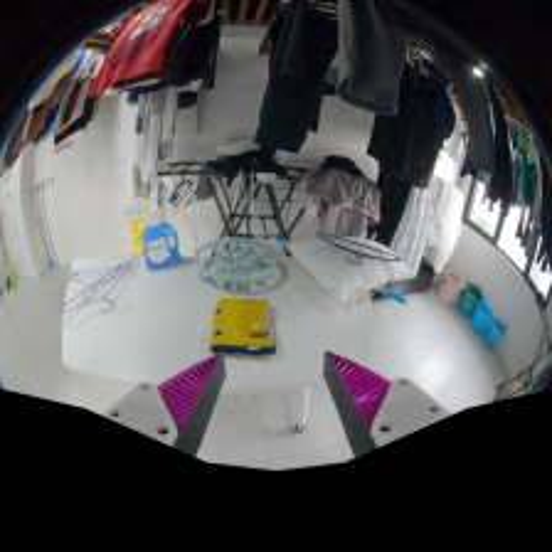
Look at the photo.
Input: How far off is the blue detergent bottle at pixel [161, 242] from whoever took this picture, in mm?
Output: roughly 728 mm
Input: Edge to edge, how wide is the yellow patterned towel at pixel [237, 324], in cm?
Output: roughly 15.0 cm
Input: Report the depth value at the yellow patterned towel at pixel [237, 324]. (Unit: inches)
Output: roughly 22.6 in
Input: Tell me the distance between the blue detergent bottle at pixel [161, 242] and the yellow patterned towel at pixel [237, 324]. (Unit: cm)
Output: roughly 44.4 cm
